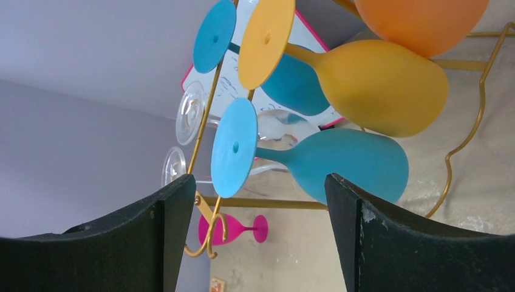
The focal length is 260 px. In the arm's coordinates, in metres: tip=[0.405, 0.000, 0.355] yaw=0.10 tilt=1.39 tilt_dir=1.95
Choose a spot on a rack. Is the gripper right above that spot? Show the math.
Rack: at (261, 202)
Going straight down, the gripper lands at: (491, 212)
Error right in the picture ~ -0.122 m
Error up in the picture ~ 0.007 m
Picture right, in the arm's axes = (cos(yaw), sin(yaw)) = (cos(0.10), sin(0.10)) = (0.995, 0.100)
Picture up, in the arm's axes = (-sin(yaw), cos(yaw)) = (-0.100, 0.995)
Move = error right * picture right + error up * picture up = -0.122 * (0.995, 0.100) + 0.007 * (-0.100, 0.995) = (-0.122, -0.005) m
Goal = tip + move = (0.405, 0.000) + (-0.122, -0.005) = (0.283, -0.005) m
Length of the move = sqrt((-0.122)**2 + (-0.005)**2) = 0.122 m
Lined up (within 0.02 m)? 0.122 >= 0.02, so no
